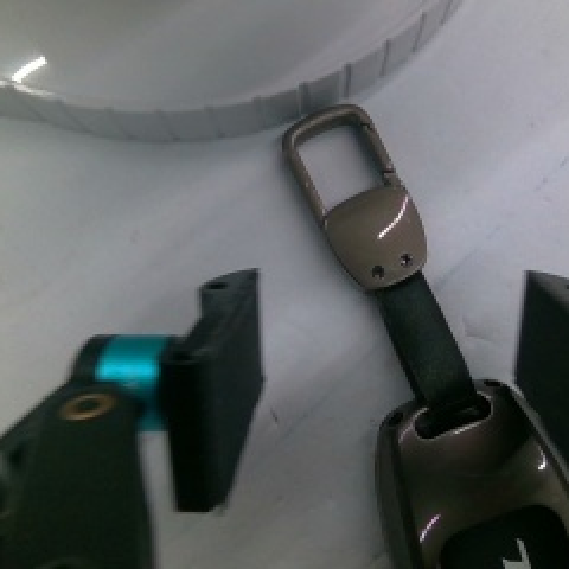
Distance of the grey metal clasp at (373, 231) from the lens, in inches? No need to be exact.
4 inches
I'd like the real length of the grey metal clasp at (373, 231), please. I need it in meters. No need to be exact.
0.04 meters
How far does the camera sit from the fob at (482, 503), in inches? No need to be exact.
4 inches
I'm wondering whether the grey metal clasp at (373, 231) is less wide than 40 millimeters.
Yes
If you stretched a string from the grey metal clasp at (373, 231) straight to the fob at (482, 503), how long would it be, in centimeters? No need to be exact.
6 centimeters
